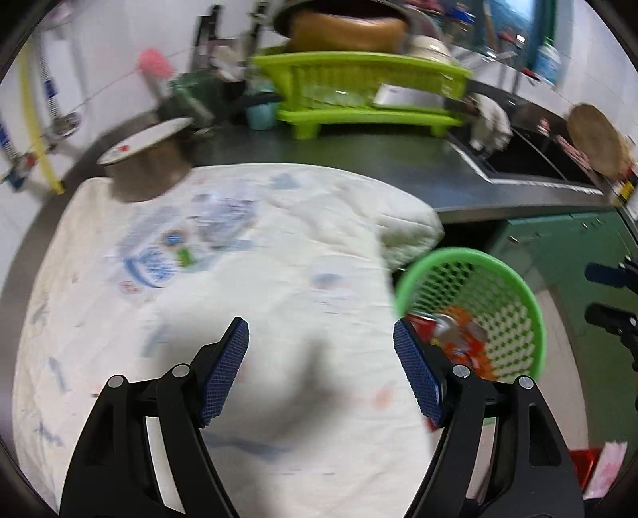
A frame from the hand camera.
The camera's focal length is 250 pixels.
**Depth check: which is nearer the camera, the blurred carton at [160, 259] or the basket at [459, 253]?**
the blurred carton

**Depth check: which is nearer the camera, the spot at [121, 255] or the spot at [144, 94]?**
the spot at [121, 255]

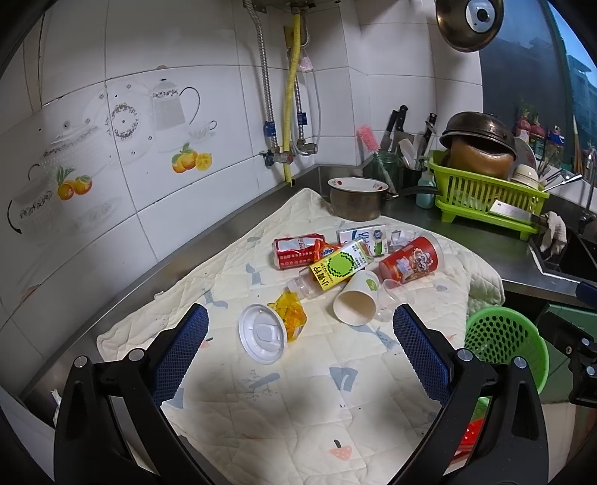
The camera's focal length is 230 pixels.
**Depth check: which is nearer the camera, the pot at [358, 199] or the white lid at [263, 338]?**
the white lid

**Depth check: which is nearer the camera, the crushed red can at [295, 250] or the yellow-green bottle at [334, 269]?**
the yellow-green bottle

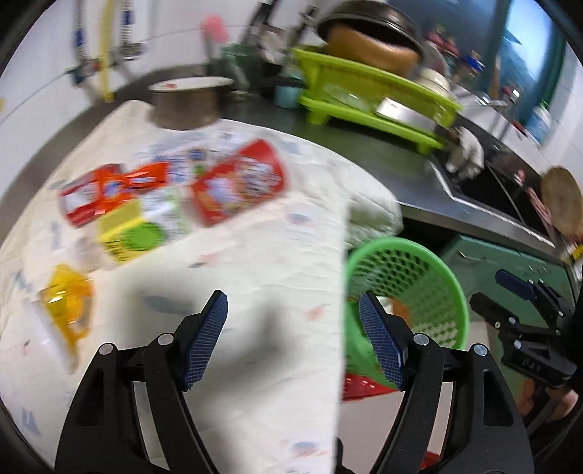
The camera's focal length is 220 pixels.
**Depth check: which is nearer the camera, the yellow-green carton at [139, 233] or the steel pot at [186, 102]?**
the yellow-green carton

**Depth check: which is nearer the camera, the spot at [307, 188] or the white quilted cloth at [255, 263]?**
the white quilted cloth at [255, 263]

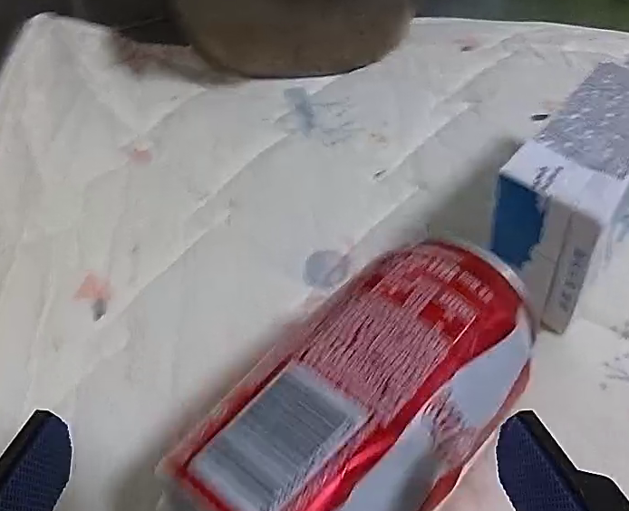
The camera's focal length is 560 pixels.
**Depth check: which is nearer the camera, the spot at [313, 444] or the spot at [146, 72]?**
the spot at [313, 444]

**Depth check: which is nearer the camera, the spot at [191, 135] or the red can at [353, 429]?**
the red can at [353, 429]

